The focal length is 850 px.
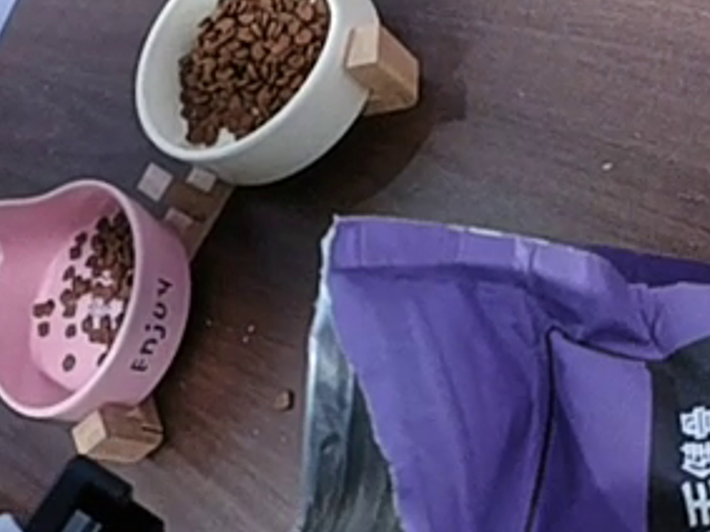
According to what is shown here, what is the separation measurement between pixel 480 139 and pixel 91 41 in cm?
32.2

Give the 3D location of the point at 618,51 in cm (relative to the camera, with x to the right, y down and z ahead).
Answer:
(11.5, -9.5, 35.5)

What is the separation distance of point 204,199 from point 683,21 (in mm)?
253

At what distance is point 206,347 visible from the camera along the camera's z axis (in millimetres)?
425

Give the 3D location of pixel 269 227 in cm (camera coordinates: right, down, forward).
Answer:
(-4.3, -2.0, 42.7)

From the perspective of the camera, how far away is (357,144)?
0.414 m

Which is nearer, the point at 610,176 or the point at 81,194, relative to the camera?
the point at 610,176

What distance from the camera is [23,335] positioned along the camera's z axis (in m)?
0.461

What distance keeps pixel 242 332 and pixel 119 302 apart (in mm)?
71

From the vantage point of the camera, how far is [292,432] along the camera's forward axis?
38.3 cm

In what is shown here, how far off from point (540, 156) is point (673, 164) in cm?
5.9

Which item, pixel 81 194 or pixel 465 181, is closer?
pixel 465 181

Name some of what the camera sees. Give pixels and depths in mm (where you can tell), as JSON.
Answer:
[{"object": "table", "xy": [678, 3], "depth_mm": 347}, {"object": "purple bag", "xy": [678, 530]}, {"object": "pink bowl", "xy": [89, 289], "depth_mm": 449}, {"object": "white bowl", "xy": [257, 48], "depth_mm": 417}]

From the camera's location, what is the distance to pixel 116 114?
52.5 cm

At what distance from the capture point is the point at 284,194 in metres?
0.428

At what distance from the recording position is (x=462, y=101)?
389 mm

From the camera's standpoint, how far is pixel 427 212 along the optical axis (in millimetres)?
381
